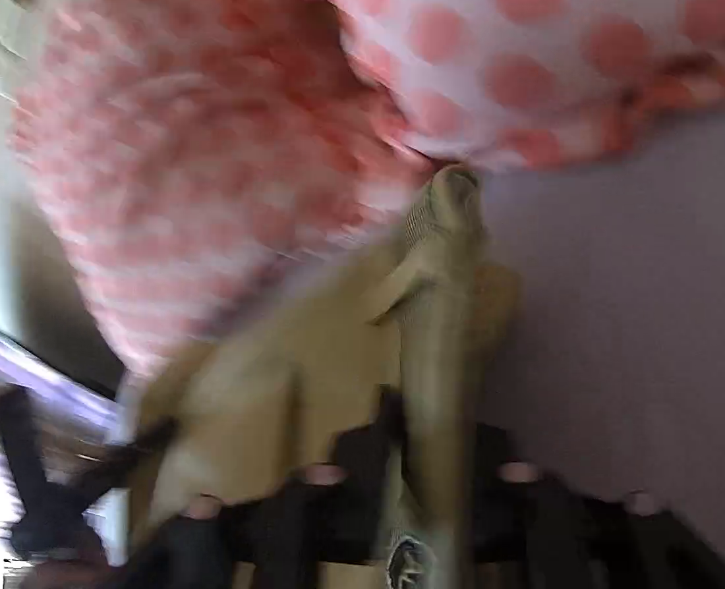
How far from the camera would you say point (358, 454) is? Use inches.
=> around 3.4 inches
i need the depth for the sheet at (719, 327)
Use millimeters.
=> around 78 millimeters
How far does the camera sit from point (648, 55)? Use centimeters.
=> around 10.7 centimeters
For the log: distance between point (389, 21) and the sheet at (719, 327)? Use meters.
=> around 0.178 meters
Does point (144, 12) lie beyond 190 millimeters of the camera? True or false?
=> true
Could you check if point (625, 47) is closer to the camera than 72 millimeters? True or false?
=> false
